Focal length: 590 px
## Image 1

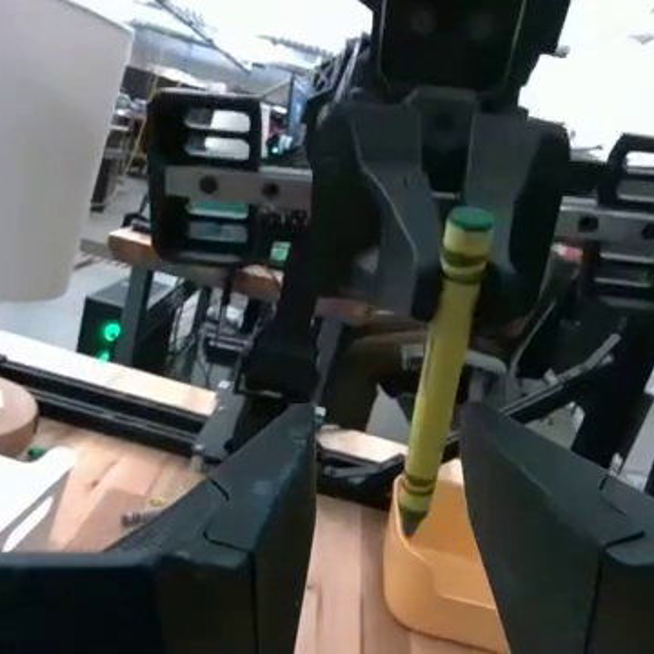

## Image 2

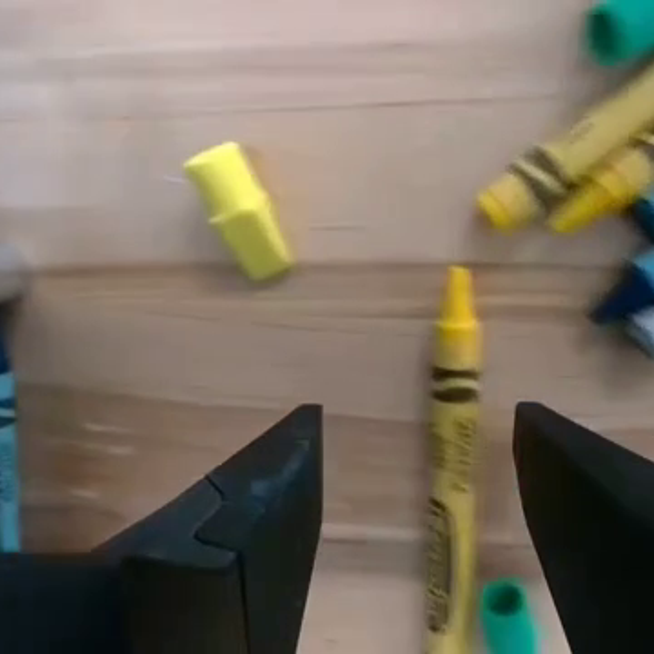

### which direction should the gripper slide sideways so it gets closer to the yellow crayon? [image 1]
right

